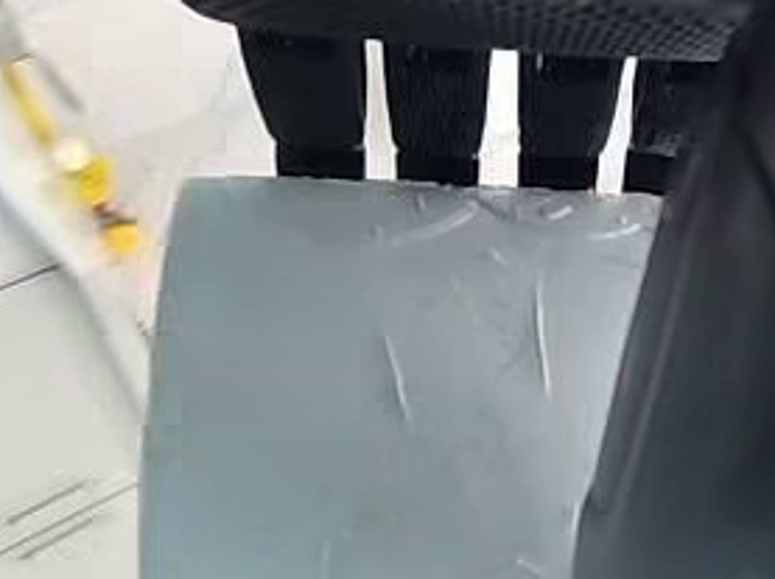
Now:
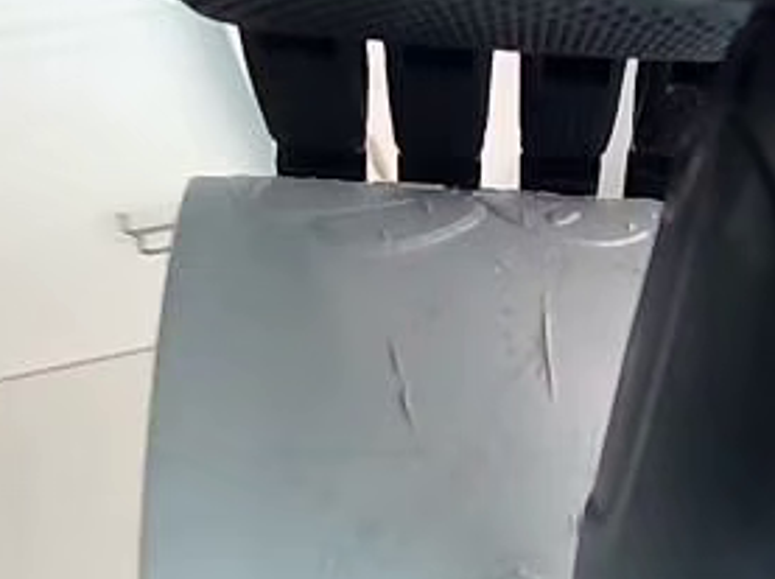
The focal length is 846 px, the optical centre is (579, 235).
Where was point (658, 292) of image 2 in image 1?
on the gripper
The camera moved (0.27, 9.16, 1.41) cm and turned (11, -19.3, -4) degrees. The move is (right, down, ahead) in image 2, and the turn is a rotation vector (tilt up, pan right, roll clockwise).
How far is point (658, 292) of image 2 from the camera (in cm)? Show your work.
Same point in image 1: it moves with the camera, so can't triangulate
Depth by eye ≈ 6.7 cm
